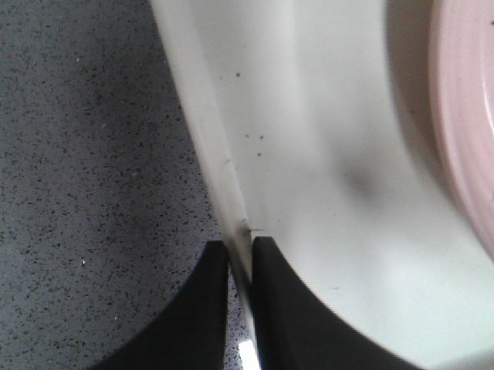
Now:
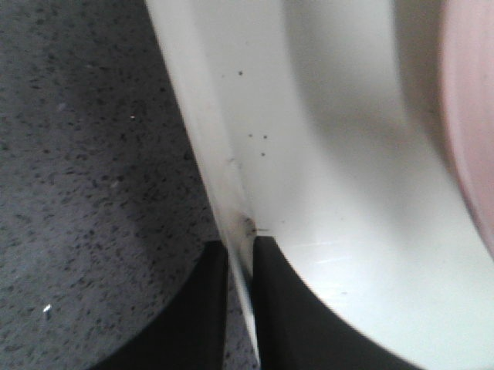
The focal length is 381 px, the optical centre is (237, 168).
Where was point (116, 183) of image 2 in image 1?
[136, 173]
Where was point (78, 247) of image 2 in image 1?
[107, 214]
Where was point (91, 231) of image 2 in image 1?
[117, 204]
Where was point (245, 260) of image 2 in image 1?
moved
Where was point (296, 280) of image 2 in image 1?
on the gripper
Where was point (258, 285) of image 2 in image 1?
on the gripper
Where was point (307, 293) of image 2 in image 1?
on the gripper
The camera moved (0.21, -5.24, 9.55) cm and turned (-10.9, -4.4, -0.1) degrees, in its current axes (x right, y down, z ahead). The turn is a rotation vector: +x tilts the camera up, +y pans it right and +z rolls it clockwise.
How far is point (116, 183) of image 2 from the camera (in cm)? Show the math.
In image 1: (136, 173)
Lens distortion: small
Without the rotation = (136, 173) rotated by (10.9, 4.4, 0.1) degrees = (166, 100)
Shift in y = 100 - 183 = -83 px
Pixels from centre = 100 - 168 = -68 px
Depth = (focal length · move down - pixels from centre · move ahead) / shift = (381 · (-5.24) - (-68) · 9.55) / (-83) = (-1996.44 - (-649.4)) / (-83) = -1347.04 / (-83) = 16.2 cm
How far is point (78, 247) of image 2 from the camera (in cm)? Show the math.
In image 1: (107, 214)
Lens distortion: small
Without the rotation = (107, 214) rotated by (10.9, 4.4, 0.1) degrees = (139, 141)
Shift in y = 141 - 247 = -106 px
Pixels from centre = 141 - 168 = -27 px
Depth = (focal length · move down - pixels from centre · move ahead) / shift = (381 · (-5.24) - (-27) · 9.55) / (-106) = (-1996.44 - (-257.85)) / (-106) = -1738.59 / (-106) = 16.4 cm
